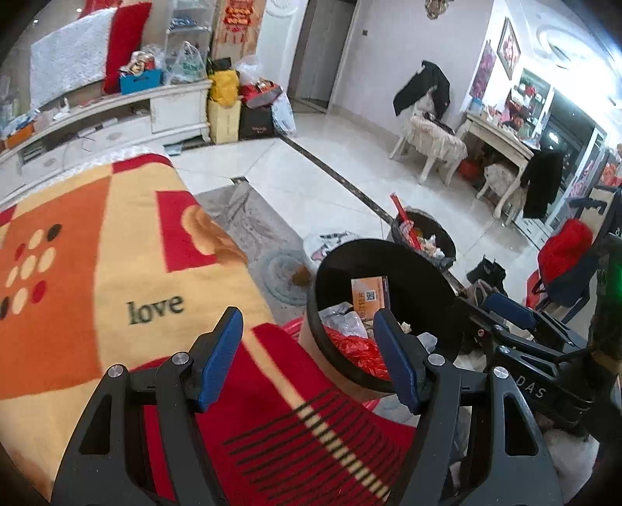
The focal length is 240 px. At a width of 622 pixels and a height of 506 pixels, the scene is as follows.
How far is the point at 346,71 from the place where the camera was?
8.210 feet

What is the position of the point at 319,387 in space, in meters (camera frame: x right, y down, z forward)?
(0.009, 0.105, 0.167)

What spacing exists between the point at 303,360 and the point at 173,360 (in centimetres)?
13.5

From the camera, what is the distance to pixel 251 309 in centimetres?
20.1

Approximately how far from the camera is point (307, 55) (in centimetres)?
284.5

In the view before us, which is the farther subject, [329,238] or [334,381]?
[329,238]

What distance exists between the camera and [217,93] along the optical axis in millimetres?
1273

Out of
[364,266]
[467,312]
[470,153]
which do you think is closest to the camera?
[467,312]

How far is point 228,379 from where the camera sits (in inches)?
5.95

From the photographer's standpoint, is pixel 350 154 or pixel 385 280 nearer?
pixel 385 280

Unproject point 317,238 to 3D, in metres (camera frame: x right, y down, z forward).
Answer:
(0.033, -0.054, 0.791)

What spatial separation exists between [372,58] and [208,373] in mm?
3272

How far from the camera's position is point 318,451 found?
126 mm

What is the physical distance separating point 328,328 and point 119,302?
0.248 meters

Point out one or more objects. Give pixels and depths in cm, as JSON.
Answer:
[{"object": "blanket-covered table", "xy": [116, 272], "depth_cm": 18.2}]

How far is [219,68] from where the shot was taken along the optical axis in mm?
1333

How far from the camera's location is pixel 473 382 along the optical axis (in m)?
0.062

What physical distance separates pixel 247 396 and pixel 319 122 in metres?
2.791
